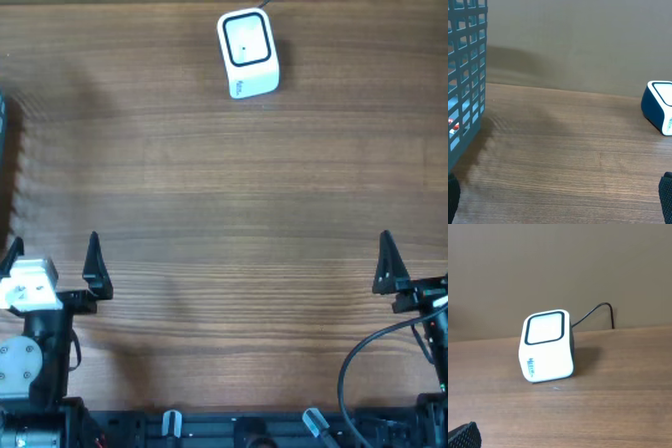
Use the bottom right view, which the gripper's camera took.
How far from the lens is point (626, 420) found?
1.187ft

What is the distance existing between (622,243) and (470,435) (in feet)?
1.702

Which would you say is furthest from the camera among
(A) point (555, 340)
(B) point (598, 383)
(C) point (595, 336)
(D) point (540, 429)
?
(C) point (595, 336)

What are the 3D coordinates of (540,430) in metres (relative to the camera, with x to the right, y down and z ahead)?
(-0.024, 0.128, 0.395)

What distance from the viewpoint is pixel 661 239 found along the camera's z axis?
0.513 metres

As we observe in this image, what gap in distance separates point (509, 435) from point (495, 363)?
24.0 cm

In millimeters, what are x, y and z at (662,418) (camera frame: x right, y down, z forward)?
(132, 107, 346)

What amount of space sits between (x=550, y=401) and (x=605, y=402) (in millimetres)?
89

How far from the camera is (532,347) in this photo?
499 millimetres

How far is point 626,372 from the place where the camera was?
0.464m

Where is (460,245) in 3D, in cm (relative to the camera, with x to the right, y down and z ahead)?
(-21.1, -19.8, 66.9)

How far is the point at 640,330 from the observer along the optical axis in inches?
23.50

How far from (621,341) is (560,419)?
236 millimetres

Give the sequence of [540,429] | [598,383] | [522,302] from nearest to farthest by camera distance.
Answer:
[540,429] → [598,383] → [522,302]

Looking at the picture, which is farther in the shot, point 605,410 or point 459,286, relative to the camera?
point 459,286

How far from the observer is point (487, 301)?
71.7 centimetres

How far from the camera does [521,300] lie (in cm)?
68.5

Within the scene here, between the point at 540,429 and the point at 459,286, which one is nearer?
the point at 540,429

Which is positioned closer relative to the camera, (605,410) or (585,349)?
(605,410)

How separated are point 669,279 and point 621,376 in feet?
0.772

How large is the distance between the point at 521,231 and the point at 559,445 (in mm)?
434

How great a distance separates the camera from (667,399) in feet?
1.231

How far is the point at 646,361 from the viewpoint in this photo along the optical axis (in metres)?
0.478
